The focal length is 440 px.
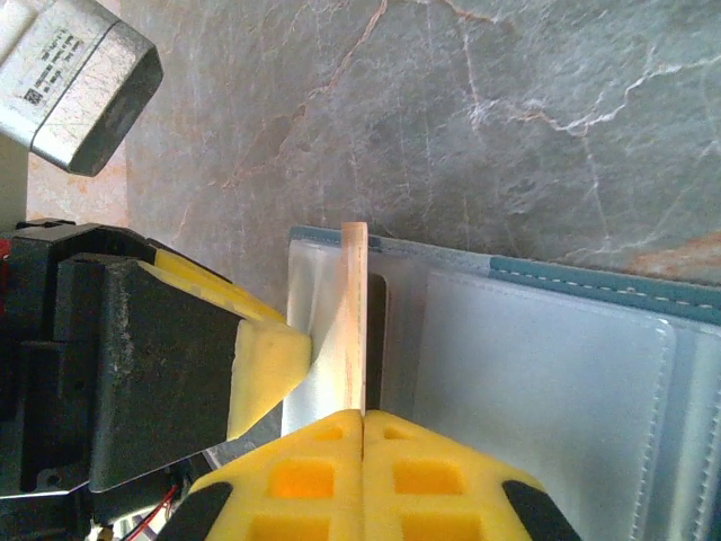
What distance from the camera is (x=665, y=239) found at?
0.075 meters

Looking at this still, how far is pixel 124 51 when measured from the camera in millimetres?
114

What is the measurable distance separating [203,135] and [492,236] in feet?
0.715

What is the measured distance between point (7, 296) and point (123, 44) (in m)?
0.070

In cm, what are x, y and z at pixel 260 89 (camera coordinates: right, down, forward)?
(-4.7, -8.0, 19.7)

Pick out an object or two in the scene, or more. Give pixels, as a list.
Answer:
- orange-gold credit card [354, 316]

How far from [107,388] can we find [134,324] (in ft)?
0.058

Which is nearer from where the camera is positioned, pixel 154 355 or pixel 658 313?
pixel 658 313

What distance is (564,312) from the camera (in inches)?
3.39

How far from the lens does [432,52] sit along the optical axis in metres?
0.114

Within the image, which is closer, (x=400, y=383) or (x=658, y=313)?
(x=658, y=313)

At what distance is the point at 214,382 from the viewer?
0.122 metres

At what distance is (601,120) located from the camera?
8.2 cm

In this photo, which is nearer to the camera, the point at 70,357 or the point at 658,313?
the point at 658,313

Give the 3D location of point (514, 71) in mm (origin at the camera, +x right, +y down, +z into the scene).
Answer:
(33, -43, 96)

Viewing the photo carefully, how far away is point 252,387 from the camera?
0.418ft

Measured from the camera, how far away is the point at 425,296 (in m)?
0.118

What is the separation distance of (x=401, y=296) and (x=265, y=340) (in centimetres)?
4.2
